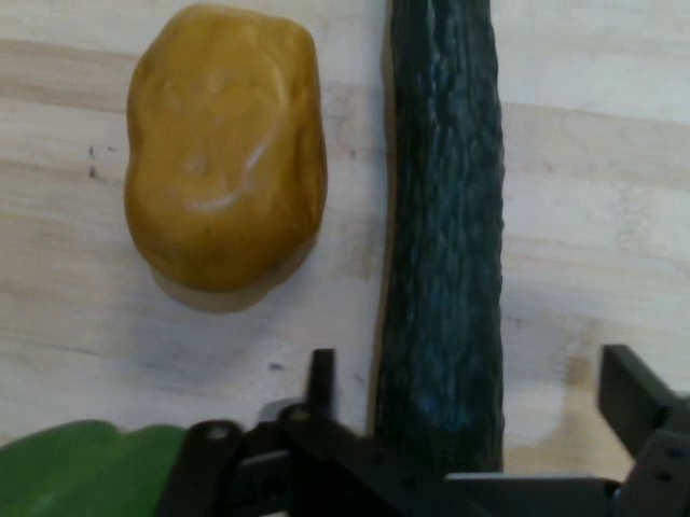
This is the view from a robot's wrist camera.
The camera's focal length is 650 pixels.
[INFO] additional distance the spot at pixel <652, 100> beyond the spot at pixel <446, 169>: 0.037 m
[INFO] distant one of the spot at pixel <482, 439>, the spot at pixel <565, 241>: the spot at pixel <565, 241>
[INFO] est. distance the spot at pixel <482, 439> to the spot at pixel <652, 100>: 0.133 m
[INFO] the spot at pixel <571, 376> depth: 0.205 m
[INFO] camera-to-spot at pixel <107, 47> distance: 0.245 m
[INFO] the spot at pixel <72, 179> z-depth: 0.233 m
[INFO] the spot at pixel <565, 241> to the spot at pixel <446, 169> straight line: 0.055 m
